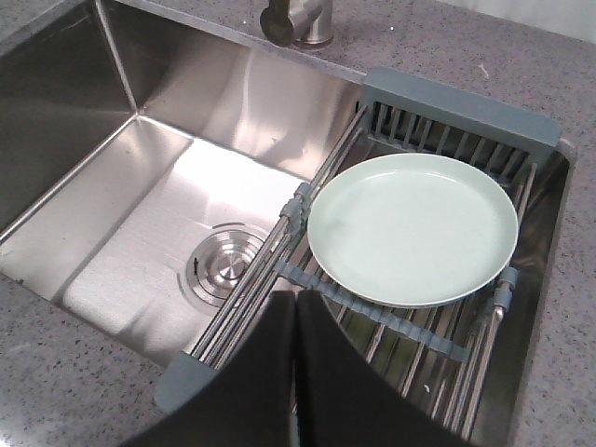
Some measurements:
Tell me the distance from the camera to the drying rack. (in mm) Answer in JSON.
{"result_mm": 397}

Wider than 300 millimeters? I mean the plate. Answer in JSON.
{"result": false}

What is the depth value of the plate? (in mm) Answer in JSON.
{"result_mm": 435}

